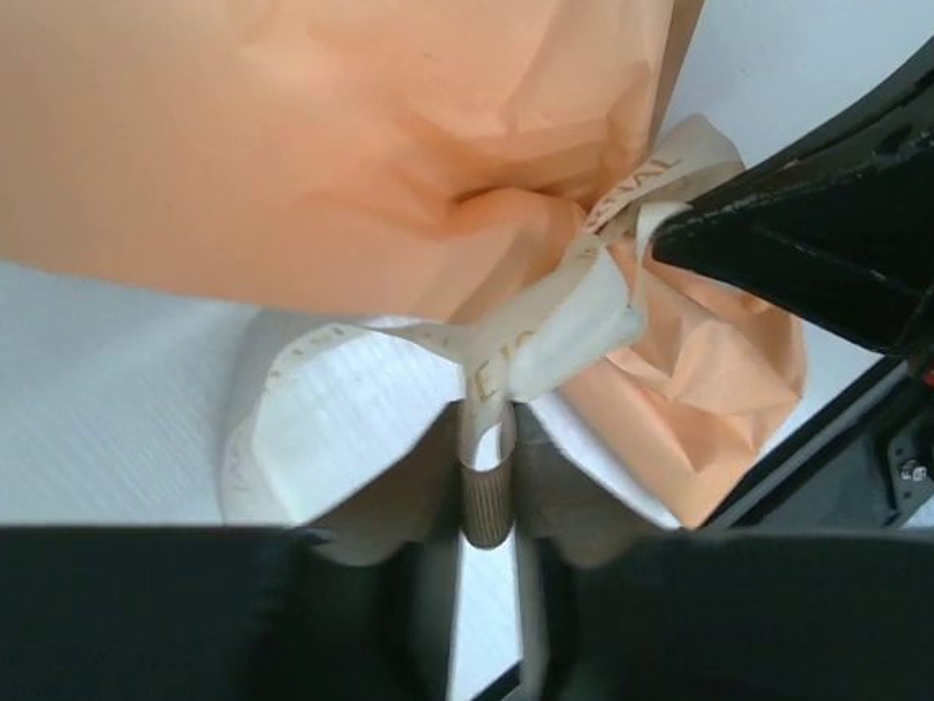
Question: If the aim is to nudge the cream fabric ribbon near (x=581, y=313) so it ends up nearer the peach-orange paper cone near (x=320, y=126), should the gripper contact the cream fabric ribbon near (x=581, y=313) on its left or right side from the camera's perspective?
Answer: Right

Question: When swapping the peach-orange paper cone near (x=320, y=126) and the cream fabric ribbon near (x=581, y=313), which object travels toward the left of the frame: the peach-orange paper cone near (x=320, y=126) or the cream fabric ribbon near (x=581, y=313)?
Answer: The cream fabric ribbon

